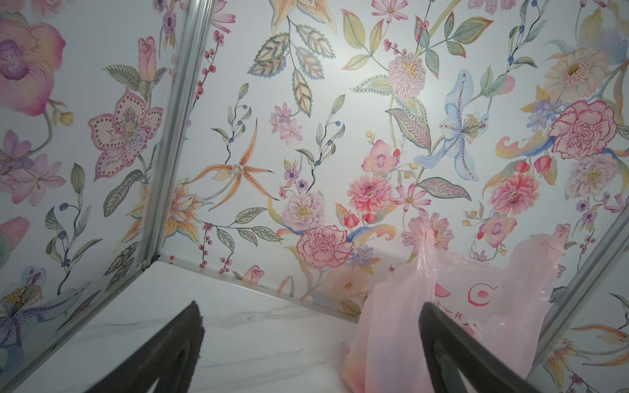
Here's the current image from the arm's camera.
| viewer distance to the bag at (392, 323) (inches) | 12.6 |
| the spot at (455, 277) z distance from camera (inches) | 18.2 |
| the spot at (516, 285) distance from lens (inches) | 15.1 |
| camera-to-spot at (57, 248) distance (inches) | 13.6 |
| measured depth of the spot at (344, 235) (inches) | 25.0 |
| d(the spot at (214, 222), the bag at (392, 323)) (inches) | 19.0 |
